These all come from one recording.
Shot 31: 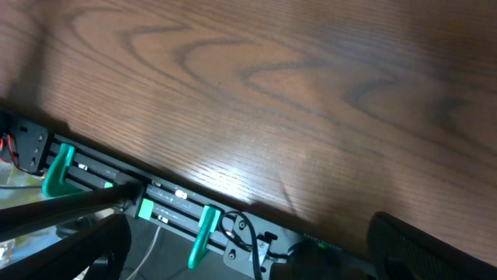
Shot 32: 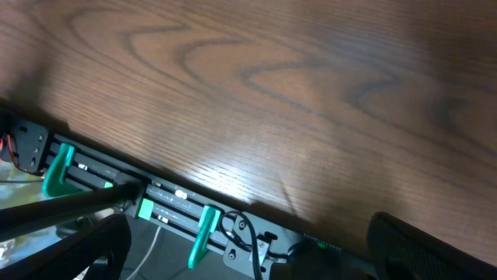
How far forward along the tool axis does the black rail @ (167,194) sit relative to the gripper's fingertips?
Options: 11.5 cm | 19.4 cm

19.4 cm

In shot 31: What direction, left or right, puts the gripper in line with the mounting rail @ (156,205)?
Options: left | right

left

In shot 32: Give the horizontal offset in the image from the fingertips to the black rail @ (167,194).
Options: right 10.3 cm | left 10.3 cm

left 10.3 cm

